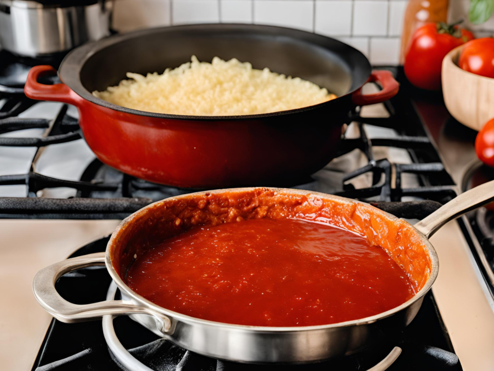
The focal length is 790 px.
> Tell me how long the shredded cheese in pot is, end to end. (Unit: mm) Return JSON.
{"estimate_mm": 254}
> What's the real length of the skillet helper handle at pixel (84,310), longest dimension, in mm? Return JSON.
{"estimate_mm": 94}
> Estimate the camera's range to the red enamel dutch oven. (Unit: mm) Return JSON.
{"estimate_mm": 689}
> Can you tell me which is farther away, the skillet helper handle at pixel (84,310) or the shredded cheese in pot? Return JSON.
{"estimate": "shredded cheese in pot"}
